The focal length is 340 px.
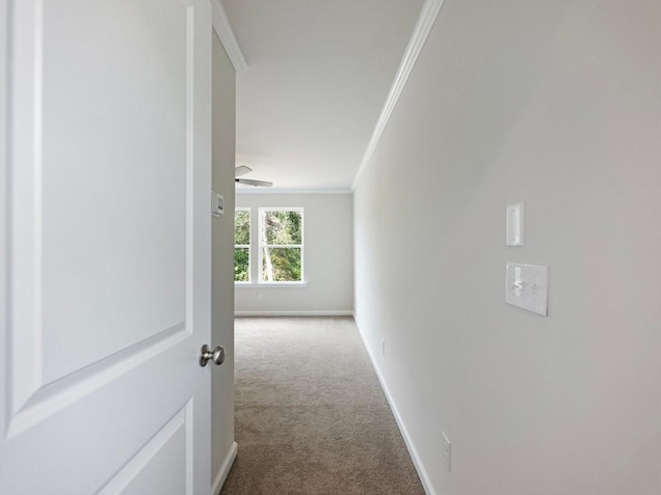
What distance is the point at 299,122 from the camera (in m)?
2.93

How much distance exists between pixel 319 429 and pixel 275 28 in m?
2.37

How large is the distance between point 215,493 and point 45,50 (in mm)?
1825

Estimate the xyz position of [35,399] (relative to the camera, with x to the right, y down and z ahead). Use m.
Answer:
(-0.39, 0.20, 0.45)

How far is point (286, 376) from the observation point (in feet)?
10.6

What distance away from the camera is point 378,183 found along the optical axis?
3.31 m

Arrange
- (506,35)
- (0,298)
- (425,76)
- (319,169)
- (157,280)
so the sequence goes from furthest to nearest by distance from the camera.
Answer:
(319,169) → (425,76) → (506,35) → (157,280) → (0,298)

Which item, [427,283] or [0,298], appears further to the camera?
[427,283]

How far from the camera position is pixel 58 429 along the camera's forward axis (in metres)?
0.49

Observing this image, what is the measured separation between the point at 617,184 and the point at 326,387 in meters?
2.79

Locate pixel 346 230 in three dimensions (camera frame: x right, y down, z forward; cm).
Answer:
(30, -31, 625)

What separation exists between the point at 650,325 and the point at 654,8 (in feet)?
1.60

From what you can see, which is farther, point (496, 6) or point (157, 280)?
point (496, 6)

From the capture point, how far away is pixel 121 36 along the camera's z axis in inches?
24.7

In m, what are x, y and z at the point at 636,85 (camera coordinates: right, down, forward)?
(0.49, -0.26, 0.54)

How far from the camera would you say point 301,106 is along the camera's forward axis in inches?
101

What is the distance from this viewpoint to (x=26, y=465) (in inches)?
17.1

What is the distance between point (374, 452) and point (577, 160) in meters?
1.94

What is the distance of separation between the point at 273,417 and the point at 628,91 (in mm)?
2536

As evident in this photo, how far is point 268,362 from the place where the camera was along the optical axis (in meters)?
3.63

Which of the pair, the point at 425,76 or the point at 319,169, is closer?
the point at 425,76

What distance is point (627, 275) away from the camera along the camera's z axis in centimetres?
56

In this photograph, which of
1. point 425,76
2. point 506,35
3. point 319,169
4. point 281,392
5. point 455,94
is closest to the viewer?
point 506,35
